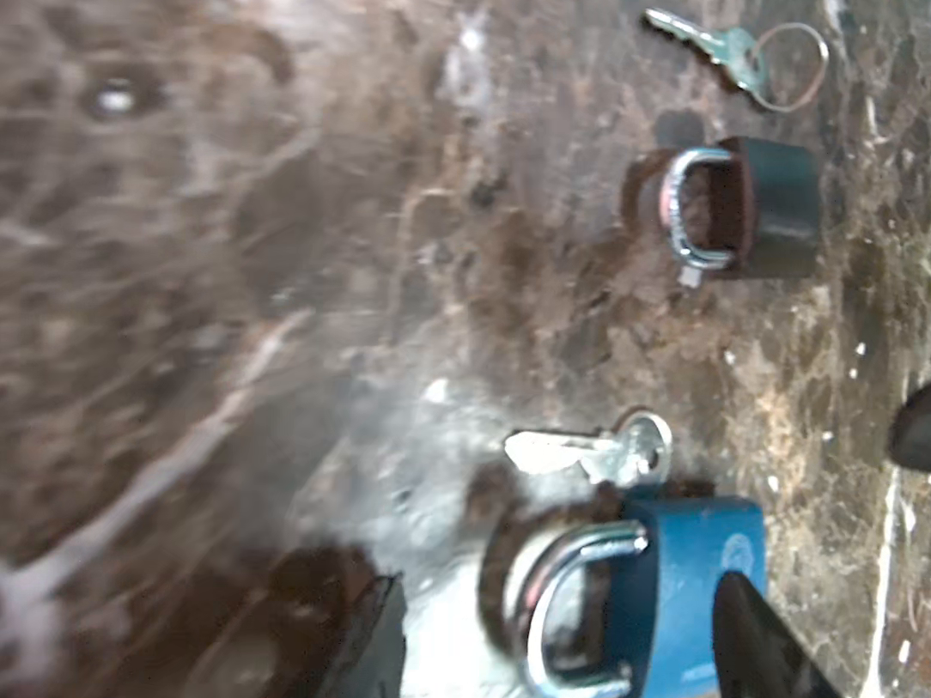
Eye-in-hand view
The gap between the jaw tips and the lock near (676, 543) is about 1.4 inches.
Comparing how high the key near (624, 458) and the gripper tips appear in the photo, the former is higher.
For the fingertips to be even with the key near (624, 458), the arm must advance 1.4 inches.
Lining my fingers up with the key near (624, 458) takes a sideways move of 0.7 inches to the right.
